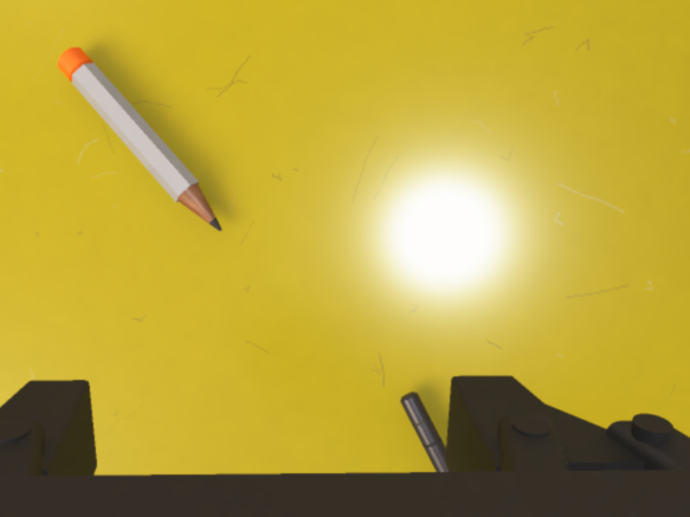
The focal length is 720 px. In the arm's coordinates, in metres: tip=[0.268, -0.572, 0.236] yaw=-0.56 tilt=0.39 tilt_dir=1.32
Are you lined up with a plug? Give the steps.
Plug: pixel (425, 430)
Where the gripper would land: (318, 346)
Offset right in the picture ≈ 0.034 m
Offset up in the picture ≈ -0.026 m
Picture right, in the arm's axes = (cos(yaw), sin(yaw)) = (cos(-0.56), sin(-0.56)) = (0.847, -0.531)
Picture up, in the arm's axes = (-sin(yaw), cos(yaw)) = (0.531, 0.847)
Move = offset right * picture right + offset up * picture up = 0.034 * (0.847, -0.531) + (-0.026) * (0.531, 0.847) = (0.015, -0.040) m
New position = tip + move = (0.268, -0.572) + (0.015, -0.040) = (0.283, -0.612) m
Distance to move = sqrt(0.015^2 + (-0.040)^2) = 0.043 m
Lined up (within 0.02 m)? 0.043 >= 0.02, so no
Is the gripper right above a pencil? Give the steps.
Pencil: pixel (135, 133)
Where the gripper would land: (318, 346)
Offset right in the picture ≈ -0.062 m
Offset up in the picture ≈ 0.074 m
Picture right, in the arm's axes = (cos(yaw), sin(yaw)) = (cos(-0.56), sin(-0.56)) = (0.847, -0.531)
Picture up, in the arm's axes = (-sin(yaw), cos(yaw)) = (0.531, 0.847)
Move = offset right * picture right + offset up * picture up = -0.062 * (0.847, -0.531) + 0.074 * (0.531, 0.847) = (-0.013, 0.096) m
New position = tip + move = (0.268, -0.572) + (-0.013, 0.096) = (0.255, -0.476) m
Distance to move = sqrt((-0.013)^2 + 0.096^2) = 0.097 m
Lined up (within 0.02 m)? 0.097 >= 0.02, so no
